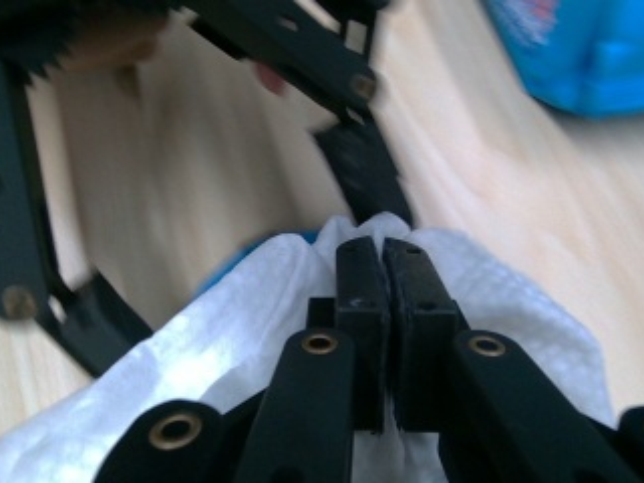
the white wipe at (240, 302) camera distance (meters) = 0.081
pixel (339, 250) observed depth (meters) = 0.089
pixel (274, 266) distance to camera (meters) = 0.085
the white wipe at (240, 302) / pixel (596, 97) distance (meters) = 0.135
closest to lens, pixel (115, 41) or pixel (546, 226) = pixel (115, 41)
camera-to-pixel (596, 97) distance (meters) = 0.141
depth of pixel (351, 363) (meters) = 0.061
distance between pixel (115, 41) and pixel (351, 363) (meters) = 0.091
